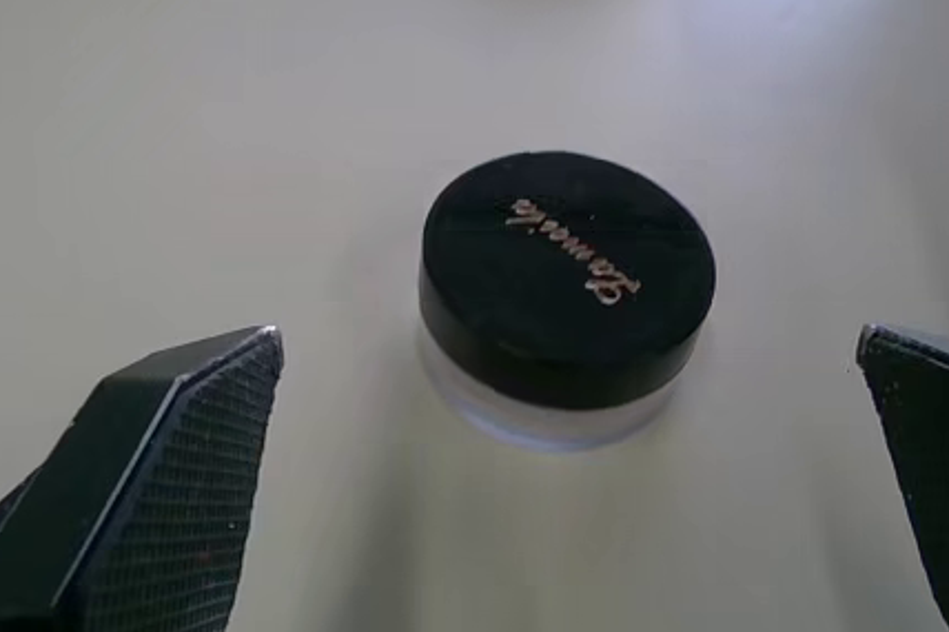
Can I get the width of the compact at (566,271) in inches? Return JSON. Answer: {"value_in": 1.9}
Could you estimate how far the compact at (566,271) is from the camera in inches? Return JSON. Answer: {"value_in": 6.0}
